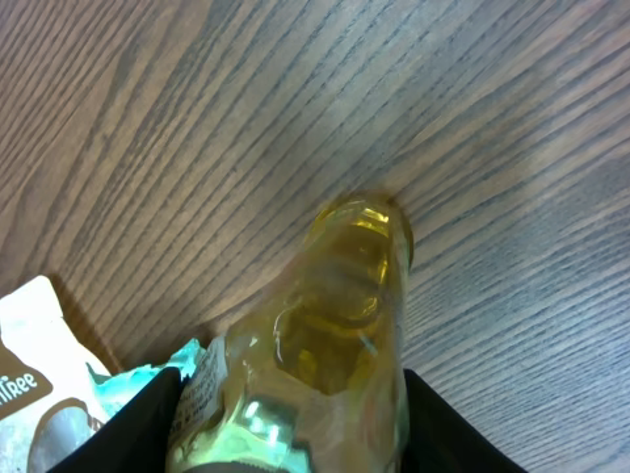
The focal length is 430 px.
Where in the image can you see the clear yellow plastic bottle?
(331, 315)

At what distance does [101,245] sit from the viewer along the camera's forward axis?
0.747 feet

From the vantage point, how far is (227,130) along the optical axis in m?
0.19

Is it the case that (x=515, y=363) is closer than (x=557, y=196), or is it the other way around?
(x=557, y=196)

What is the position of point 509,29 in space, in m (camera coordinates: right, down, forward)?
(0.073, -0.077, 0.159)

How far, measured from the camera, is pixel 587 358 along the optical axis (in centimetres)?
18.6

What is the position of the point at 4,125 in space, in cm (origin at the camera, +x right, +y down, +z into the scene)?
(-16.7, -6.0, 22.2)

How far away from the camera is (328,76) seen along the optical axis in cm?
17.8

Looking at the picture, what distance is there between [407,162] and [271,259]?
7.8 centimetres

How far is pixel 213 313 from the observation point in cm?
22.3

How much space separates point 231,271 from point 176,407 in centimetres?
13.2

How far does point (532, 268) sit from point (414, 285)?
0.05 metres

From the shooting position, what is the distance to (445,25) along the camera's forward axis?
163mm

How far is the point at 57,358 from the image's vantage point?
0.784 ft

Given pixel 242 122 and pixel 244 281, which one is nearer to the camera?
pixel 242 122

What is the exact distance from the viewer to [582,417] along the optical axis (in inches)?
7.63

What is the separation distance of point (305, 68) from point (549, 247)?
0.13 meters

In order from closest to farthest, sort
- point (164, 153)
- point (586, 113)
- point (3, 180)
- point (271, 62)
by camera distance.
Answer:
point (586, 113) → point (271, 62) → point (164, 153) → point (3, 180)
